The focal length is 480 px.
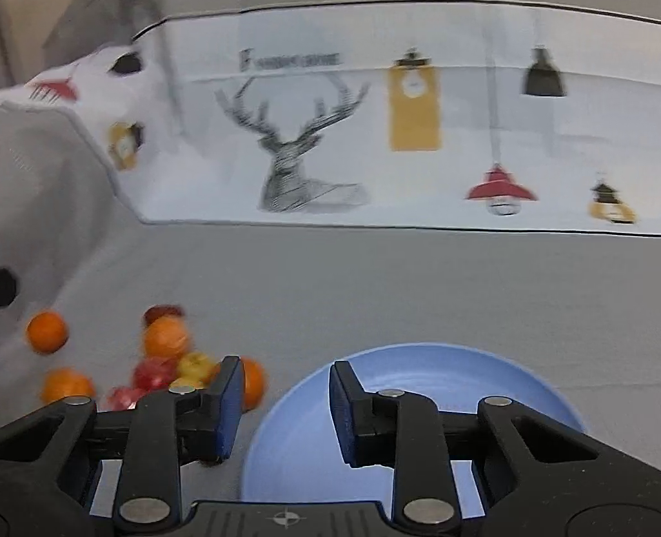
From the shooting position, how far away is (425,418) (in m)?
0.091

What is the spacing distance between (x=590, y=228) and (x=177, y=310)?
424mm

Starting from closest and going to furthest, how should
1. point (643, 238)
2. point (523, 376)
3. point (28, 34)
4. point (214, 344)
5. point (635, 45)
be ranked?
point (523, 376) → point (214, 344) → point (643, 238) → point (635, 45) → point (28, 34)

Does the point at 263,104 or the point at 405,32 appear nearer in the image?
the point at 405,32

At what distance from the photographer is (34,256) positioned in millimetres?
389

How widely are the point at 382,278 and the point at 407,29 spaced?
334 millimetres

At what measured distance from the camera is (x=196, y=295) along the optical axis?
422 millimetres

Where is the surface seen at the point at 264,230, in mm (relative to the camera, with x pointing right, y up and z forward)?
(-70, 41, 509)

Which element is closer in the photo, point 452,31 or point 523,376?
point 523,376

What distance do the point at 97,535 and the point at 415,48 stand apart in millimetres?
607

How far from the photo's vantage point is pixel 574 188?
518 millimetres

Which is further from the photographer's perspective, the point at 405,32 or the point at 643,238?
the point at 405,32

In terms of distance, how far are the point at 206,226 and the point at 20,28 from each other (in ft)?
2.552

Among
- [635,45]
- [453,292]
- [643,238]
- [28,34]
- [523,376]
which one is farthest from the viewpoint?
[28,34]

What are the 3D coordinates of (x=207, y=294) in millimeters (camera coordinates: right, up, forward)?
(-109, -24, 424)

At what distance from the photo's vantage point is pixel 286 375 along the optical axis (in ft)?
1.117

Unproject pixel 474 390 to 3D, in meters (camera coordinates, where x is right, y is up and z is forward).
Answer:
(0.096, -0.080, 0.305)

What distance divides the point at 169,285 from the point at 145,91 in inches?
11.95

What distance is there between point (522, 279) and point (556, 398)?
0.517 ft

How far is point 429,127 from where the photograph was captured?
1.839ft

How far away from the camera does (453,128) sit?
55.6 centimetres

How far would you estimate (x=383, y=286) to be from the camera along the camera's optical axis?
42.2cm

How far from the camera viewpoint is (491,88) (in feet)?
1.782
